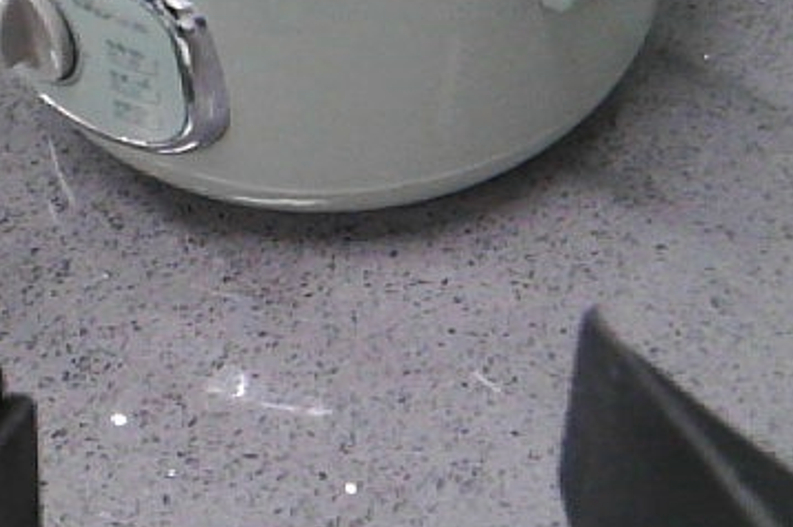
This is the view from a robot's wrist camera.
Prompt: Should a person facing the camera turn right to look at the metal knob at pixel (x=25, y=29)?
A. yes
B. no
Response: A

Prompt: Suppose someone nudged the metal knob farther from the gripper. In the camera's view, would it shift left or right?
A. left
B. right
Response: A

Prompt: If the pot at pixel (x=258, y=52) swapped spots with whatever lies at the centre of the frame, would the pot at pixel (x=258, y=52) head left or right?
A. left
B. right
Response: B

